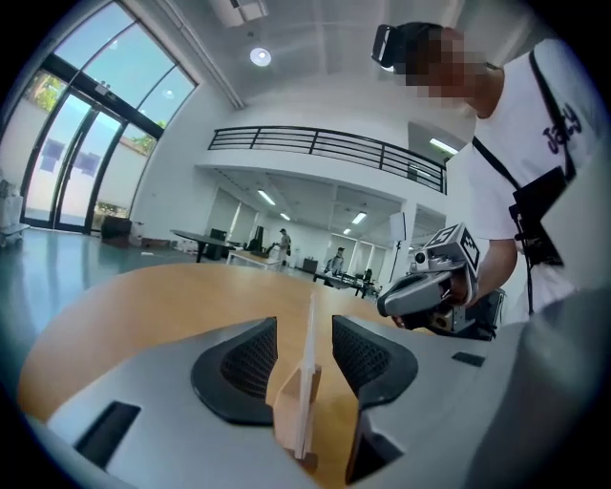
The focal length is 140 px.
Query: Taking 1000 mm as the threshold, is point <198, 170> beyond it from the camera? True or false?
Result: True.
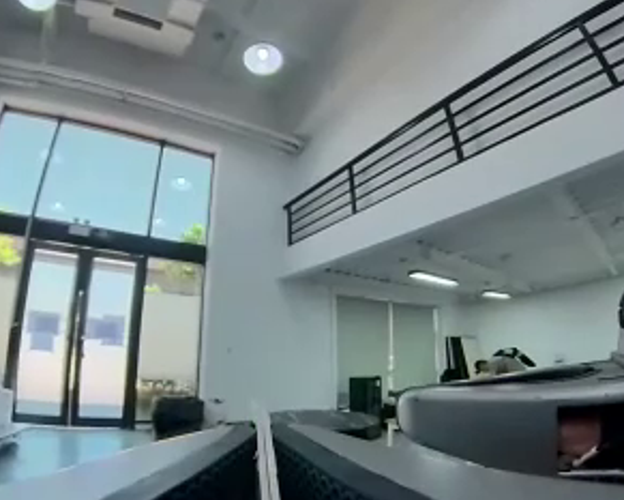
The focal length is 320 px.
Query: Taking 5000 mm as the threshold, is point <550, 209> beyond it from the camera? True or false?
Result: False.
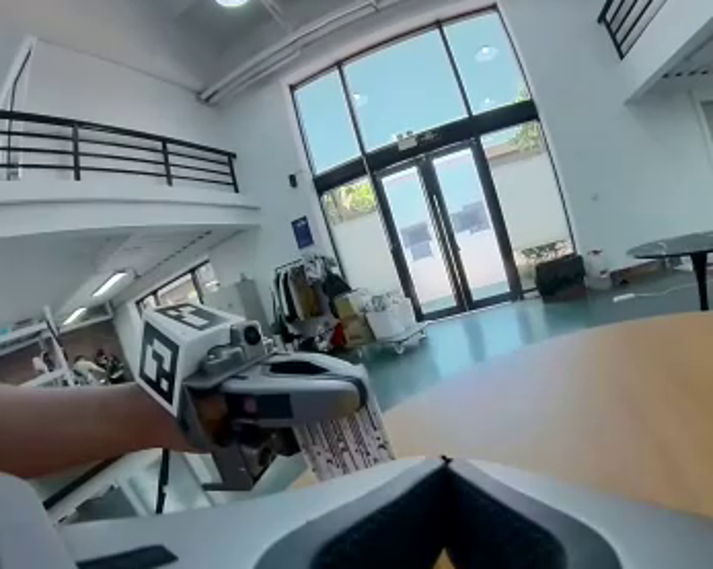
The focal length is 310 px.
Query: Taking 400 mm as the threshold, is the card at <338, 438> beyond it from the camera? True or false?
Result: False.
